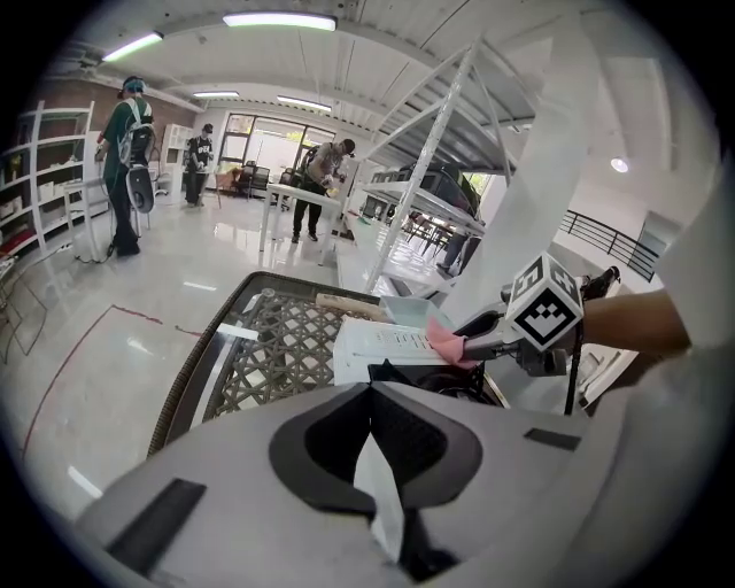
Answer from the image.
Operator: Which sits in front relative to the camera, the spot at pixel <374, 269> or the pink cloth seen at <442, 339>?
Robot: the pink cloth seen at <442, 339>
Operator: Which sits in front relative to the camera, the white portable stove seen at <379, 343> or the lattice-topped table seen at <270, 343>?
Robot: the white portable stove
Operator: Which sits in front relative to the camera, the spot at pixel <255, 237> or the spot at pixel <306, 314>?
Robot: the spot at pixel <306, 314>
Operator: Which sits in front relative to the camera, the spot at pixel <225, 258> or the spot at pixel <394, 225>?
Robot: the spot at pixel <394, 225>
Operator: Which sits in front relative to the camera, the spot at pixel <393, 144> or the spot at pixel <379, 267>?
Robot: the spot at pixel <379, 267>
